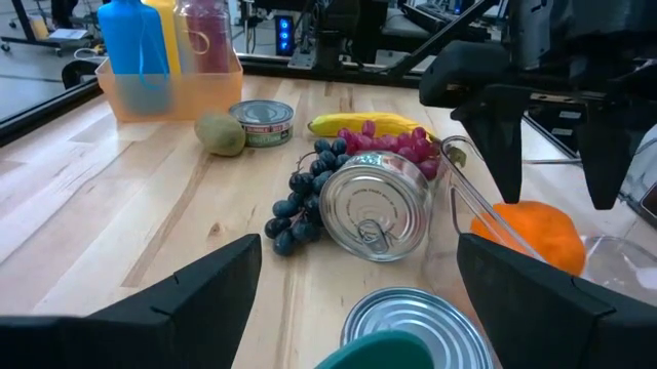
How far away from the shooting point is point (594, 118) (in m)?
0.237

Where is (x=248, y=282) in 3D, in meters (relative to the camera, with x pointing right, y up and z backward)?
(-0.023, -0.027, -0.094)

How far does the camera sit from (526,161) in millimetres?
450

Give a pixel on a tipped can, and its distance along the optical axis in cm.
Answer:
(375,205), 24.9 cm

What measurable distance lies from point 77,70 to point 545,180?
0.730m

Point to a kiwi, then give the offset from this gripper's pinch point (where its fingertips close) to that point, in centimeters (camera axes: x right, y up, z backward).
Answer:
(220, 133), offset (-13.8, 8.2, -27.1)

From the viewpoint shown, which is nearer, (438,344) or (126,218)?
(438,344)

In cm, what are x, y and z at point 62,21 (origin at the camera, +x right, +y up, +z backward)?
(-289.2, 180.0, -353.4)

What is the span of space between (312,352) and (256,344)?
0.035 meters

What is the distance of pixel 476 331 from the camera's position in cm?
18.5

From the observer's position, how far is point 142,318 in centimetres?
5.6

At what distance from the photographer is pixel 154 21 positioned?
42.5 centimetres

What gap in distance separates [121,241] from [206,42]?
306 millimetres

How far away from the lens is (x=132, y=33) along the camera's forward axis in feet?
1.368

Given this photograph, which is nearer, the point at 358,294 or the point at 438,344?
the point at 438,344

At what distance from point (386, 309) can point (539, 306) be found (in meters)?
0.140

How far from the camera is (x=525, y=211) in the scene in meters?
0.227

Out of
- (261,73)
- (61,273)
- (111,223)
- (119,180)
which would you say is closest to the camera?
(61,273)

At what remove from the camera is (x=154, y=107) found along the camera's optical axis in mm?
460

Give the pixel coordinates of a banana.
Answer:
[353,122]
